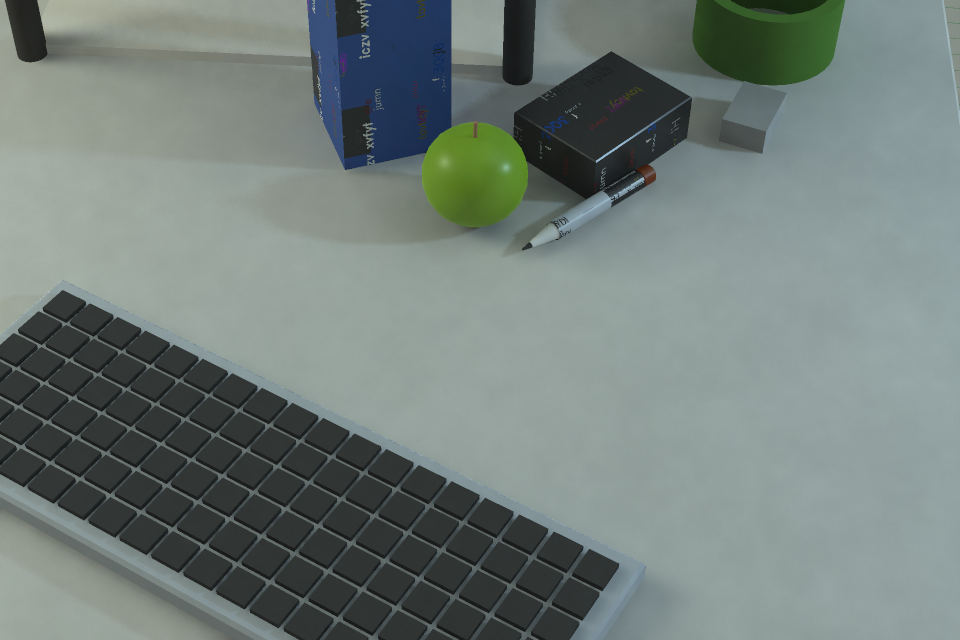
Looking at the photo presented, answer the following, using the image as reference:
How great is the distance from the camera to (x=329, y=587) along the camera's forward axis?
2.472ft

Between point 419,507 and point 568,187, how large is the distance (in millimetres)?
265

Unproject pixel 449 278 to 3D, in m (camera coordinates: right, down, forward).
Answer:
(-0.017, -0.023, 0.921)

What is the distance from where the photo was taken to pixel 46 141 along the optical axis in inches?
39.36

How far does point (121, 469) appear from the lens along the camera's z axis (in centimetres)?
80.0

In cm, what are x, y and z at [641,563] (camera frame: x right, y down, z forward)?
(7.5, 11.4, 76.9)

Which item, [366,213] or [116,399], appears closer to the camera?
[116,399]

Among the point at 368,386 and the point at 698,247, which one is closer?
the point at 368,386

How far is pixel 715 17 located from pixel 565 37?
10.3 cm

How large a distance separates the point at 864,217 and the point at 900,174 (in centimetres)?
4.8

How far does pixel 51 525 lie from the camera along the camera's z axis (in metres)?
0.78

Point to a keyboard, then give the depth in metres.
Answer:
(271, 498), 0.791 metres

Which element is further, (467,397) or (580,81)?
(580,81)

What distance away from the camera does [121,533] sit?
0.78 metres

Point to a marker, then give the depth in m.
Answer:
(594, 206), 0.949 m

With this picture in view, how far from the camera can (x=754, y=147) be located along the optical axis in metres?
1.00

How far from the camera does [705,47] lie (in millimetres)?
1058

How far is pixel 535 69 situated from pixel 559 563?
0.40 m

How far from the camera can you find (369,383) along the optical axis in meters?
0.86
